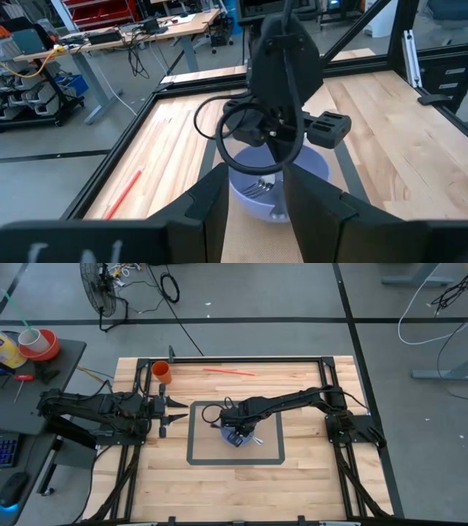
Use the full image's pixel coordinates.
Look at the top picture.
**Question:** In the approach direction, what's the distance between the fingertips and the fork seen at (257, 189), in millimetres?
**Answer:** Close to 234 millimetres.

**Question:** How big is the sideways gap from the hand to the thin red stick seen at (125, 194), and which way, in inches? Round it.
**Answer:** 9 inches left or so.

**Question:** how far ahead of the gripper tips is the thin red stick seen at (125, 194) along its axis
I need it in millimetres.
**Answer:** Something like 309 millimetres.

